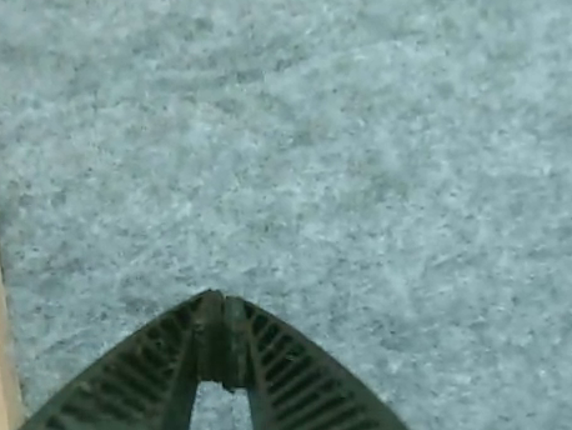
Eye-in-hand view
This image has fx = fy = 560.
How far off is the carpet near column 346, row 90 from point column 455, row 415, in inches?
3.5 in.
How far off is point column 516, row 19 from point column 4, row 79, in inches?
5.5 in.
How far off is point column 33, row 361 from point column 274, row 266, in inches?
2.7 in.
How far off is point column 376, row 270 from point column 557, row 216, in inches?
1.9 in.
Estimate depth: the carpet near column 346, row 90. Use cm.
15.2 cm.
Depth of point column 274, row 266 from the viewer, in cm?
14.9 cm.
